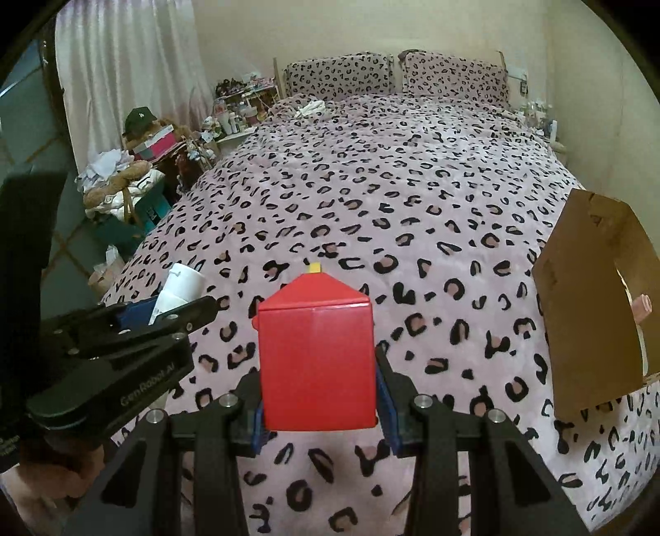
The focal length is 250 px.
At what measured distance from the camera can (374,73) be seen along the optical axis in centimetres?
116.3

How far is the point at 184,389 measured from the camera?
0.311 meters

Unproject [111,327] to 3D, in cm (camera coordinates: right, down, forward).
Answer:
(-14.3, 2.9, 12.4)

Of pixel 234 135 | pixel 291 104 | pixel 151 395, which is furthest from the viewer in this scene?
pixel 234 135

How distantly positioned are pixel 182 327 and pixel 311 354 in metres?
0.083

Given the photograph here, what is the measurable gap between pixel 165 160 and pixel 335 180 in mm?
1162

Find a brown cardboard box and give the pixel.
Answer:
(594, 297)

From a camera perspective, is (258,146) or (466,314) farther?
(258,146)

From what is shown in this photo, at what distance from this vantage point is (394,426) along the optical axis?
0.067 metres

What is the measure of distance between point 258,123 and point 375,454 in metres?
1.883

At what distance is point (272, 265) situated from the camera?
0.422 m

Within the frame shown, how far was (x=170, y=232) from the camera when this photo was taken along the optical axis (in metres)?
0.569

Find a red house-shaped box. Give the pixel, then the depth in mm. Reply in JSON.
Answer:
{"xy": [316, 355], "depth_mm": 81}

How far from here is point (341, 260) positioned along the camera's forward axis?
15.49 inches

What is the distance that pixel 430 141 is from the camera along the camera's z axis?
0.661m

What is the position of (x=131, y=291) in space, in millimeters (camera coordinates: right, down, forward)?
(-451, 16, 469)

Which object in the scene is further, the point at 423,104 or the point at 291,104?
the point at 291,104

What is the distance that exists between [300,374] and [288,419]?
16mm

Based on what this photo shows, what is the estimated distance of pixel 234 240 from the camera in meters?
0.481
